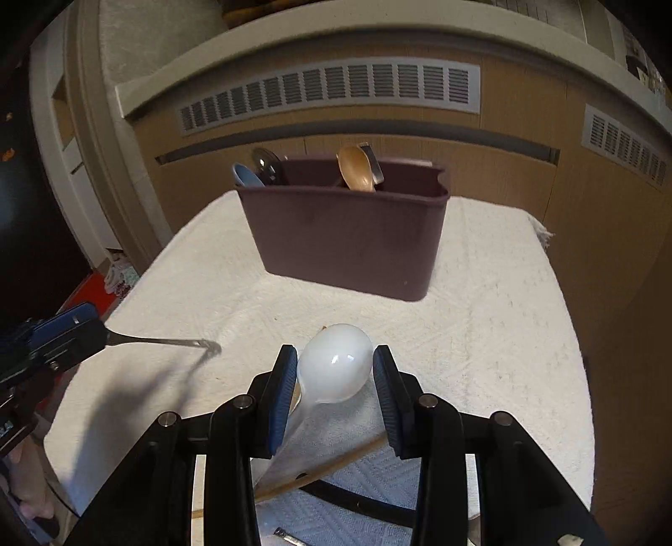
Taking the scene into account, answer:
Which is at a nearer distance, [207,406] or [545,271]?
[207,406]

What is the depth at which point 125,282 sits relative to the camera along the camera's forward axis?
3.672 feet

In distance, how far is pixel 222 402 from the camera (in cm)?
17.8

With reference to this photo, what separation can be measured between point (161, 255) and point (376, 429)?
1.262 feet

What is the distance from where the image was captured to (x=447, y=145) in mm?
334

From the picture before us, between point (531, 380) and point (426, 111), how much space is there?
372mm

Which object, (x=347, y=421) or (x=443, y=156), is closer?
(x=347, y=421)

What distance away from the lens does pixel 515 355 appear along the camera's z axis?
175 mm

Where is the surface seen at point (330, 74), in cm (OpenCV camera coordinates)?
(-0.6, -32.8, 30.5)

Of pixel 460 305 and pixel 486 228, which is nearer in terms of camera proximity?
pixel 460 305

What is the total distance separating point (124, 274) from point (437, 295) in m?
1.60

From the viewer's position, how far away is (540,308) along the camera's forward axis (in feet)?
0.67

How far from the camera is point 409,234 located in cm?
18.5

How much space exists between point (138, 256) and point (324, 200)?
71.7 cm

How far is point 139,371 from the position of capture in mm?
199

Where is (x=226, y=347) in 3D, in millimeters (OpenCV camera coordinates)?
(-98, 57, 216)

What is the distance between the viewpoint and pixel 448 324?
209 millimetres

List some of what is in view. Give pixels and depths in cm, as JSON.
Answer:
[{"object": "wooden spoon", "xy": [355, 169], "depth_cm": 21.9}, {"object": "black utensil handle", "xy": [357, 502], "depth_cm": 11.7}, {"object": "wooden chopstick", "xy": [324, 470], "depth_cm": 13.6}, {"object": "dark maroon utensil bin", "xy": [349, 235], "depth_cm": 20.6}, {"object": "blue spoon", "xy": [248, 174], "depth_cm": 22.2}, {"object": "white ceramic spoon", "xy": [336, 363], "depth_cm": 11.9}]
